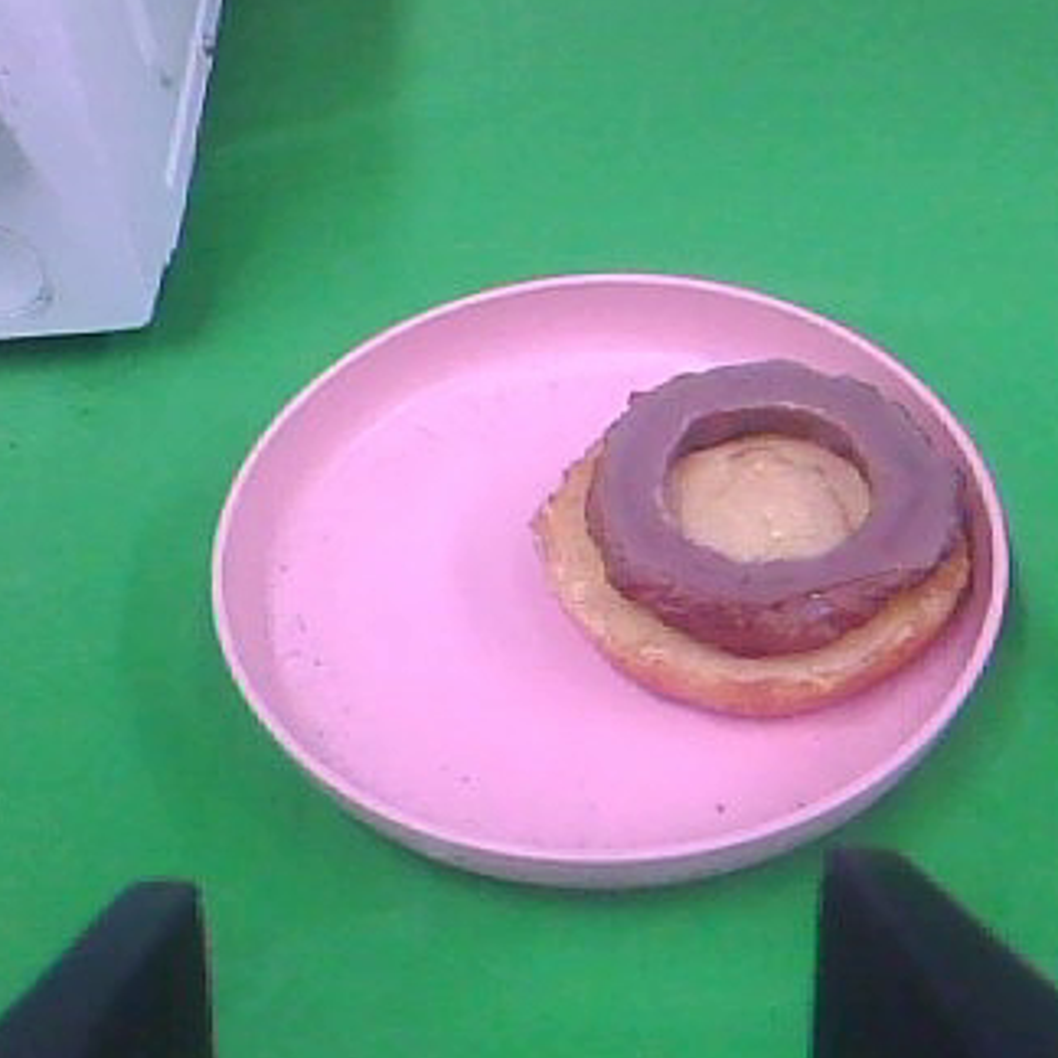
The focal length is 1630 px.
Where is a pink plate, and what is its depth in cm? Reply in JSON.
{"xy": [403, 648], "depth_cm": 45.4}
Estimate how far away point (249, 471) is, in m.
0.469
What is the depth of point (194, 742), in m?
0.449
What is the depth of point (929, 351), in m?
0.524
